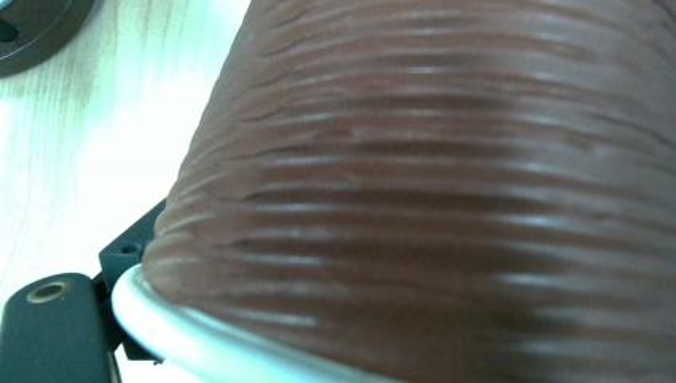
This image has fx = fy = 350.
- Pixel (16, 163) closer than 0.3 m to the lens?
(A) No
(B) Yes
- B
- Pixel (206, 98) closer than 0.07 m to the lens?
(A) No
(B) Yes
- A
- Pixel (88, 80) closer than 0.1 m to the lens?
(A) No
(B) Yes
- A
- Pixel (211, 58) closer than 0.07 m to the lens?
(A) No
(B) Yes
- A
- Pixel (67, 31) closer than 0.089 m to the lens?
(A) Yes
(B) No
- B
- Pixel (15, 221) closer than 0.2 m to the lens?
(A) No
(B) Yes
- B
